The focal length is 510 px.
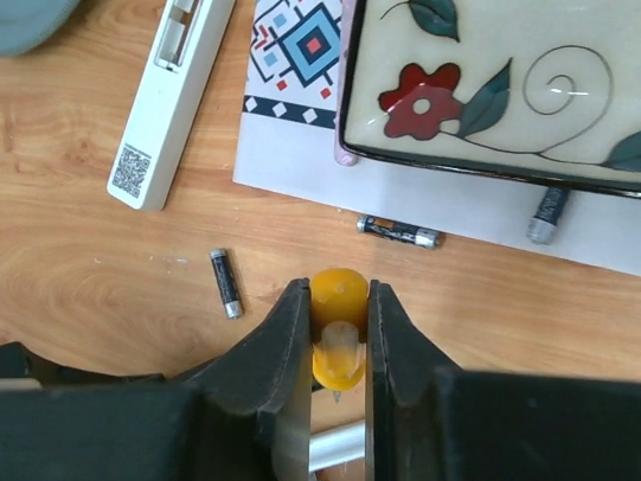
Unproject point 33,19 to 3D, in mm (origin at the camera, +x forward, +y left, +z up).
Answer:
(376, 211, 163)

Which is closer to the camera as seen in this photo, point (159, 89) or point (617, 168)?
point (617, 168)

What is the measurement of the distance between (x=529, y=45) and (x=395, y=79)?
0.205ft

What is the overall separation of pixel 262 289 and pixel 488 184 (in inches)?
5.58

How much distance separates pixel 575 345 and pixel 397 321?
0.517ft

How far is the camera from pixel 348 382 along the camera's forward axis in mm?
141

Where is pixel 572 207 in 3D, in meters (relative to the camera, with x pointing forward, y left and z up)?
(0.220, -0.111, 0.014)

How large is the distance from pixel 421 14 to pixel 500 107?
0.201ft

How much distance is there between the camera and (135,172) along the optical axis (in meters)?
0.321

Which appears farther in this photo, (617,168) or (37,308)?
(37,308)

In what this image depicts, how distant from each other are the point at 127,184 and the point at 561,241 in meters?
0.254

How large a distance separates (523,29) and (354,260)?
138 mm

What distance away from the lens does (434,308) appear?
0.254 m

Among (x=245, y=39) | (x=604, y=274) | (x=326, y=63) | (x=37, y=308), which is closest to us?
(x=604, y=274)

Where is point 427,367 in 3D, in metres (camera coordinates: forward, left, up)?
(0.083, -0.017, -0.021)

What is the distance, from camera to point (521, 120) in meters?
0.220

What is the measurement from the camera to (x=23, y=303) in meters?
0.405

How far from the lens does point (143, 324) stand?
34.5 centimetres

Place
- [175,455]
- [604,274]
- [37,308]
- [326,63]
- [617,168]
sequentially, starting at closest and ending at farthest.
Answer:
1. [175,455]
2. [617,168]
3. [604,274]
4. [326,63]
5. [37,308]

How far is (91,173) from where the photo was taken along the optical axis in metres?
0.370

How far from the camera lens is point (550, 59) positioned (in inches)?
8.58

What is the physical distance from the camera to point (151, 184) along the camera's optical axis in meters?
0.318

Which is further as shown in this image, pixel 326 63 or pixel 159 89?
pixel 159 89
